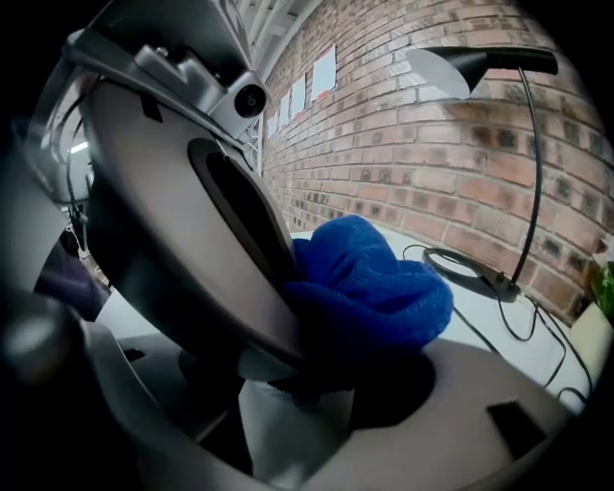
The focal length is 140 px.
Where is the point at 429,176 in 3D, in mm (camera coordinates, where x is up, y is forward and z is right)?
(169, 283, 313)

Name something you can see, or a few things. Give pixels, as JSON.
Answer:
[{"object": "cloth", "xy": [369, 287]}]

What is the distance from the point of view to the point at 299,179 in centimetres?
87.9

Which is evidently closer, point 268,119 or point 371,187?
point 371,187

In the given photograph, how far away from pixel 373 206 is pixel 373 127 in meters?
0.28

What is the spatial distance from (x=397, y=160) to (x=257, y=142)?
6.022ft

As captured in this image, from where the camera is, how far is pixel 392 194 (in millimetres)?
386

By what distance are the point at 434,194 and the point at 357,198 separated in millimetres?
265

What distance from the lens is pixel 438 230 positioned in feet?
0.94

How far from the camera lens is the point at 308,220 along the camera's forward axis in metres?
0.86

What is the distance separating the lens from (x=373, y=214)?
1.507 ft

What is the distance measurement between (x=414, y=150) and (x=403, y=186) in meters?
0.11

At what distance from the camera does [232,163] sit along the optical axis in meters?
0.07

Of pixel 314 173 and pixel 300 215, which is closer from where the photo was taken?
pixel 314 173

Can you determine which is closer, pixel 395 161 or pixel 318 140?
pixel 395 161

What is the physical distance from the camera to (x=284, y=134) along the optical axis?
0.99m

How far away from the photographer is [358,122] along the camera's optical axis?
0.42 meters

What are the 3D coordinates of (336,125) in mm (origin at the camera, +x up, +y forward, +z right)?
(517, 521, 132)
